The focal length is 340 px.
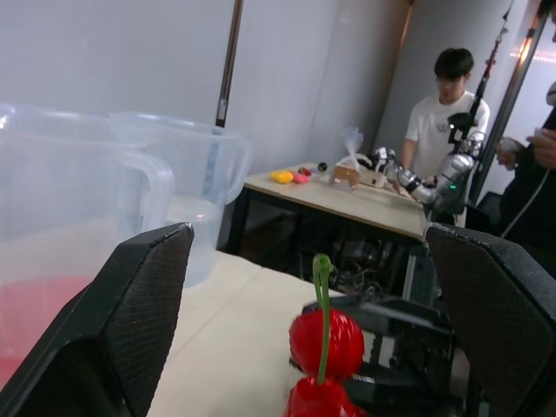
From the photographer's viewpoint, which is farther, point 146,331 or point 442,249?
point 442,249

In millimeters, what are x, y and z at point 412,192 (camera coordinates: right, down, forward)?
(497, -63, 1263)

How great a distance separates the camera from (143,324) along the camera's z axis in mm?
68

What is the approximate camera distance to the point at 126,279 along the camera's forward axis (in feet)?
0.21

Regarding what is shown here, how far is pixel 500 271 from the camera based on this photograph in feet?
0.22

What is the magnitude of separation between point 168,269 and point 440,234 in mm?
72

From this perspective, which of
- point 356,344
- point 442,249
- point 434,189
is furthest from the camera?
point 434,189

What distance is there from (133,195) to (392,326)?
268 millimetres

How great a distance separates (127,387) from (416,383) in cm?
11.9

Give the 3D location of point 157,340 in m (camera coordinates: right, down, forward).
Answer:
(-0.026, 0.029, 0.074)

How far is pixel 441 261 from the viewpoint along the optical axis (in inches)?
3.67

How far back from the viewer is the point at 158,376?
7.5 cm

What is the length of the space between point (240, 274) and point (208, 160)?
0.24 metres

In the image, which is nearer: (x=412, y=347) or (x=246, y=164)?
(x=412, y=347)

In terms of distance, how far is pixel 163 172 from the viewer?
1.042 feet

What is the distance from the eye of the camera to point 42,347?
5.5 centimetres

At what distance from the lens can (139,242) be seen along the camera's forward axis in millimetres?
77
